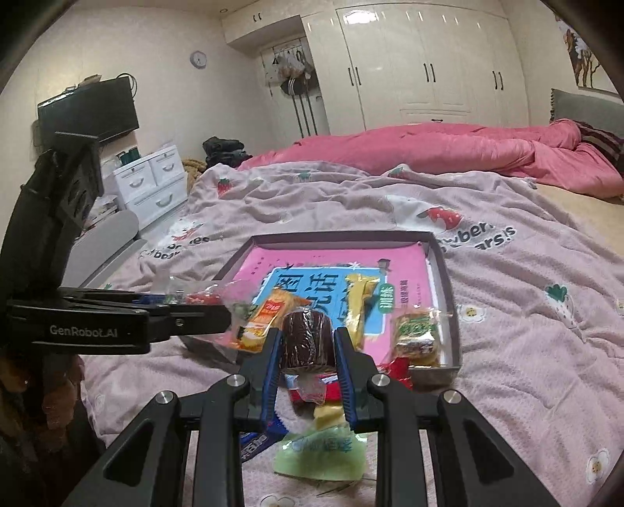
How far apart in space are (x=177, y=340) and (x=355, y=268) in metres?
0.259

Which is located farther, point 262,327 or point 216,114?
point 216,114

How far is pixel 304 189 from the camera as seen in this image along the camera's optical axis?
1.825 ft

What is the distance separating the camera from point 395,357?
187 millimetres

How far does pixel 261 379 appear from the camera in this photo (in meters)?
0.080

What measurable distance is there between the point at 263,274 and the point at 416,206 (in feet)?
0.939

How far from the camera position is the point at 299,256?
14.92 inches

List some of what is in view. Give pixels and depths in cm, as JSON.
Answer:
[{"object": "dark cylindrical snack", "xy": [307, 344], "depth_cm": 10.4}]

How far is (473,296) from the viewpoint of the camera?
0.234m

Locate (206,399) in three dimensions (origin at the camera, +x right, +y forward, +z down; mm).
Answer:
(-34, 66, 42)

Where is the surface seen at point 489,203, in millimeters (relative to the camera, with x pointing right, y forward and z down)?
(370, 373, -142)

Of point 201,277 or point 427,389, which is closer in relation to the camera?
point 427,389

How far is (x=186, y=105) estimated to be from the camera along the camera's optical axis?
5.235ft

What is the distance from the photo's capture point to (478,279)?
24.5cm

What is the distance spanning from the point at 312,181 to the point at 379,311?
445 millimetres

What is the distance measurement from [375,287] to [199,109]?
8.122 feet

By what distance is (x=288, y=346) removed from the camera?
10.9 centimetres

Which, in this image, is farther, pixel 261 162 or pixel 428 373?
pixel 261 162
